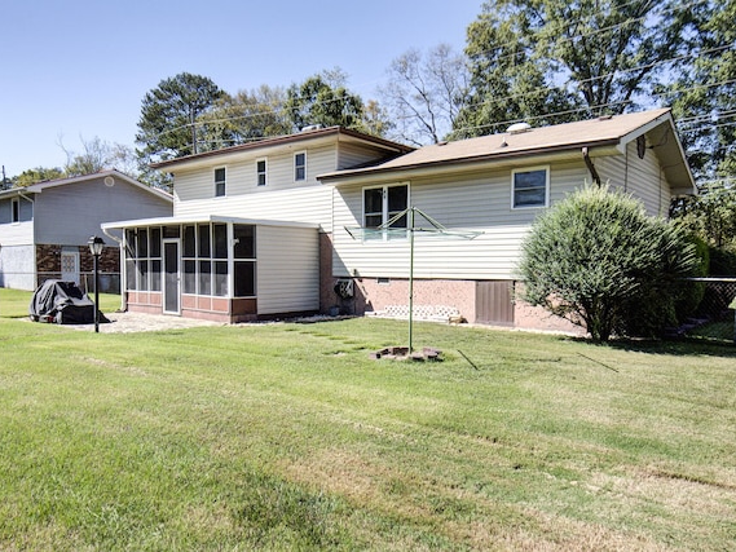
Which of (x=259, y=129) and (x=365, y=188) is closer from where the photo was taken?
(x=365, y=188)

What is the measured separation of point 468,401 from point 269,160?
42.4 feet

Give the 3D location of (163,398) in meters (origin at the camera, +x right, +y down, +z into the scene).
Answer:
(-2.07, 1.24, 5.20)

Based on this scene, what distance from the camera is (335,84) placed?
1249 inches

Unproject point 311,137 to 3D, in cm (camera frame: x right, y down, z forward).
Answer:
(-166, -403, 1497)

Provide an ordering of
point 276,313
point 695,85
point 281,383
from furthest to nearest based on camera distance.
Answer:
point 695,85, point 276,313, point 281,383

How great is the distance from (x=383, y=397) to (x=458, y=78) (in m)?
28.6

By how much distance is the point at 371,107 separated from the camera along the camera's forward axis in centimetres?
3228

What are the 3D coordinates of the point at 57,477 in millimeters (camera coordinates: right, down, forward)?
(-2017, 1310, 3333)

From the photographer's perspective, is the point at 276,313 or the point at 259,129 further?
the point at 259,129

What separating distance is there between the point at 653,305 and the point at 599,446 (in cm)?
599

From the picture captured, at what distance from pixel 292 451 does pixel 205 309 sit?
10.2m

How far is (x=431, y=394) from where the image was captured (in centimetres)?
557

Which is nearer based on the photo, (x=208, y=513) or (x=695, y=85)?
(x=208, y=513)

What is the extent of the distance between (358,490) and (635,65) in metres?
28.9

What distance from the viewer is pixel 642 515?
3.08 m

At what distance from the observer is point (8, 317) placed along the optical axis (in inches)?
526

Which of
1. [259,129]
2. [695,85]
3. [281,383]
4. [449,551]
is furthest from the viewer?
[259,129]

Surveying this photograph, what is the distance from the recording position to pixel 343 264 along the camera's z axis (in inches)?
579

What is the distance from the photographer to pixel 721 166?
24.5 m

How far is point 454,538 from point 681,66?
1143 inches

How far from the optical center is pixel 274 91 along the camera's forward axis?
3674 cm

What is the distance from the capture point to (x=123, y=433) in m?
4.15
